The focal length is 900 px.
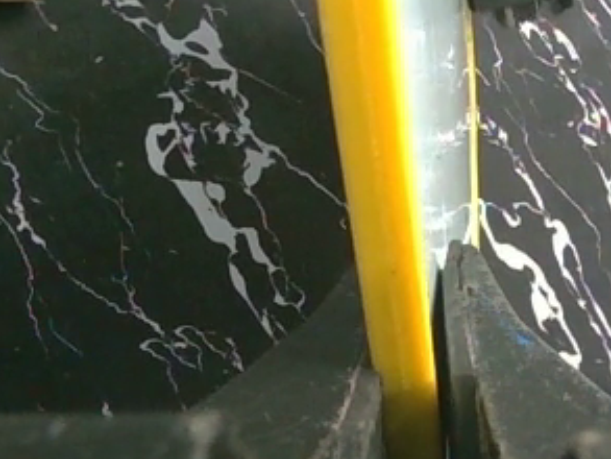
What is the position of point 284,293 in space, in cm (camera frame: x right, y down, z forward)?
(-0.6, 2.2, 32.8)

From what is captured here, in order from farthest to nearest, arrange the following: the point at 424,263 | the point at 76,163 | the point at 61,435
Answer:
the point at 76,163
the point at 424,263
the point at 61,435

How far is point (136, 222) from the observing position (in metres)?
0.302

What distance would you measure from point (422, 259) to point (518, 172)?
0.376 meters

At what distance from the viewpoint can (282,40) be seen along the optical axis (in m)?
0.377

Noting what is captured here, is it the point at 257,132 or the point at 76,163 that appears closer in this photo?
the point at 76,163

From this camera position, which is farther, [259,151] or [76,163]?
[259,151]

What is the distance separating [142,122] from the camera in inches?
12.50

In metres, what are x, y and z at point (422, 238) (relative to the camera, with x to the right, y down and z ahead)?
(0.012, 0.001, 0.090)

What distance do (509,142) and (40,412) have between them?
28.1cm

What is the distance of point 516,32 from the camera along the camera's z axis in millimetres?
507

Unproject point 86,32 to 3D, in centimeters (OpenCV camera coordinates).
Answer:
(-7.4, -6.8, 31.8)

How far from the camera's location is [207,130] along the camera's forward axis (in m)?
0.334

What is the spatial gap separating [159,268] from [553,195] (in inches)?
9.55

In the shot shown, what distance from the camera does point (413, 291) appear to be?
0.091 metres

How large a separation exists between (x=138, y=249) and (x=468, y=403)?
22.5 centimetres

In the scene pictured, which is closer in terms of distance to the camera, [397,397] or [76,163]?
[397,397]

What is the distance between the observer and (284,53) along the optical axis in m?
0.376

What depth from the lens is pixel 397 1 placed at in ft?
0.253

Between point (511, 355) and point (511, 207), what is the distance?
0.351 meters

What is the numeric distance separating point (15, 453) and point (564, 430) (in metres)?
0.052

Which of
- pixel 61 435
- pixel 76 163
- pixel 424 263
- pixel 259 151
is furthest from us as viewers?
pixel 259 151

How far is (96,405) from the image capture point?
27.1 centimetres
